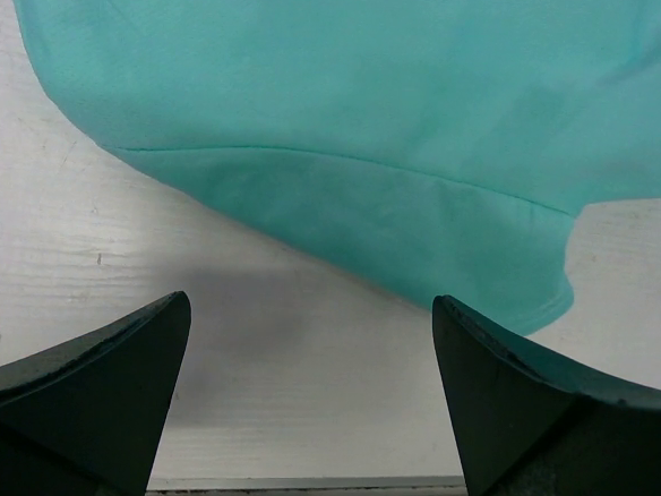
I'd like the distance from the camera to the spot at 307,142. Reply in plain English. It's 172 millimeters away.
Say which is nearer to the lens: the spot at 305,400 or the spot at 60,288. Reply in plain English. The spot at 60,288.
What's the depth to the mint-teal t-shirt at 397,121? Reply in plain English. I'd estimate 175 millimeters.
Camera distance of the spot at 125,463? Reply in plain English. Its depth is about 102 millimeters.
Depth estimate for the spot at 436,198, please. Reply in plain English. The depth is 183 millimeters.
